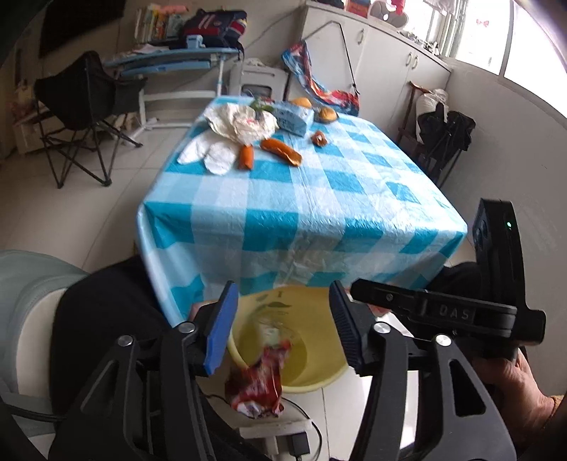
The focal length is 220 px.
Query: how much behind point (x=139, y=355) is point (x=168, y=124)
Result: around 122.6 cm
Query: From where this photo was taken, how far away is point (x=393, y=302)?
Result: around 12.9 cm
Query: What's the z-distance of point (x=290, y=162) from the camera?
Result: around 29.8 cm
Query: Work out how far point (x=221, y=131) is from the camera's viewpoint.
Result: around 28.3 cm
Query: Kindly provide the distance between point (x=290, y=162) and point (x=168, y=124).
Result: around 145.7 cm
Query: What's the z-distance of point (x=415, y=181) from the camera?
Result: around 36.2 cm
Query: Tell me how far into the scene point (x=464, y=174) sits, measured from the camera.
Result: around 108.2 cm
Query: Estimate the true distance between point (x=415, y=181) and point (x=221, y=131).
Result: around 35.9 cm
